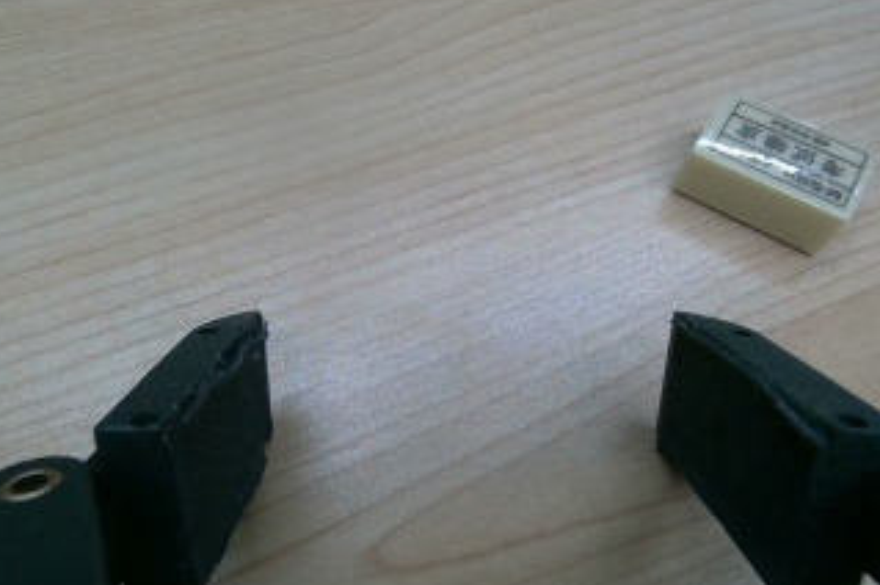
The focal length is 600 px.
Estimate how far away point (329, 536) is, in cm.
9.8
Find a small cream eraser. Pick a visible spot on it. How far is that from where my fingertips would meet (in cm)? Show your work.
Where the fingertips would meet: pixel (459, 357), depth: about 11.4 cm
Small cream eraser: pixel (776, 172), depth: about 11.8 cm
Ahead = object depth - fingertip depth = 11.8 - 11.4 = 0.4 cm
Right of the fingertips: about 6.4 cm
Down from the fingertips: about -3.6 cm
Straight-line distance = sqrt(ahead^2 + right^2 + down^2) = sqrt(0.4^2 + 6.4^2 + (-3.6)^2) = 7.4 cm
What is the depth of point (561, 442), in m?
0.105
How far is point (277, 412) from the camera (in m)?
0.108
